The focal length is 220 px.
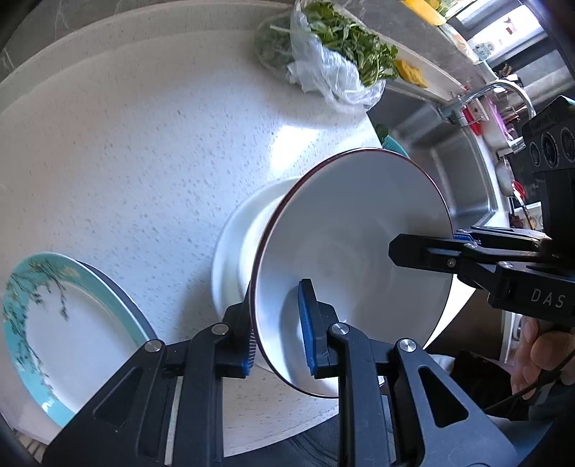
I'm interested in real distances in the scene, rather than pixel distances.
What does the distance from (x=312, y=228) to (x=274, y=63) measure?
290 millimetres

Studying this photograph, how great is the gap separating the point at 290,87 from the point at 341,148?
0.385 feet

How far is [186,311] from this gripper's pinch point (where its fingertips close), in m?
0.12

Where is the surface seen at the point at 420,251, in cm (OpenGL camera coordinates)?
(8.1, -0.8, -11.2)

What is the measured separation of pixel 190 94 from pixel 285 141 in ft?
0.45

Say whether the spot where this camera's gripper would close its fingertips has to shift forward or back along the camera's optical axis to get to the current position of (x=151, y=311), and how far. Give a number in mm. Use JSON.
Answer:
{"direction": "forward", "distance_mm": 51}

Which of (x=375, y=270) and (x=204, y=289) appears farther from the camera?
(x=204, y=289)

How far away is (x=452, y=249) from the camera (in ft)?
0.33

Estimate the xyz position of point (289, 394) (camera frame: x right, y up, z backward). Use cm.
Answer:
(1.1, -17.6, -20.9)

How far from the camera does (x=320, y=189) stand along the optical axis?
3.83 inches

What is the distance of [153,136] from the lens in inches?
7.94

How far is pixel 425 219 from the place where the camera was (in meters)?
0.11

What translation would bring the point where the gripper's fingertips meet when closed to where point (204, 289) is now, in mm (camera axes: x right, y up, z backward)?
(-72, -15, -73)

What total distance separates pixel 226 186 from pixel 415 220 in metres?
0.18

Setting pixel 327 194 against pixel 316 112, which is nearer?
pixel 327 194

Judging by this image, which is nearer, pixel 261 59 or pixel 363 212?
pixel 363 212

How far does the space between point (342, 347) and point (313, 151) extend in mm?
251

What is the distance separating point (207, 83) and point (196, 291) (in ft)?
0.83

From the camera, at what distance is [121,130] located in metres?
0.19

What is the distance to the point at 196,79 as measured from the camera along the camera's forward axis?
0.23 metres

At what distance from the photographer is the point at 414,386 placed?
0.04 m

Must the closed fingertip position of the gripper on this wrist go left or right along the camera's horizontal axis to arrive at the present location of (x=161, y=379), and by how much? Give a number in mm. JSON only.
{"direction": "left", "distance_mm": 36}

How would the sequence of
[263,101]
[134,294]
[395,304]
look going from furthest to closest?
[263,101] > [134,294] > [395,304]

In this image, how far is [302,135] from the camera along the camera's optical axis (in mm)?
268

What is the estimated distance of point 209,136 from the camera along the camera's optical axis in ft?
0.74

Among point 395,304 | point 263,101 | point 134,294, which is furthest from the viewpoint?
point 263,101

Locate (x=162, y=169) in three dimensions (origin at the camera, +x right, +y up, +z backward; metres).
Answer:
(-0.121, 0.070, -0.202)
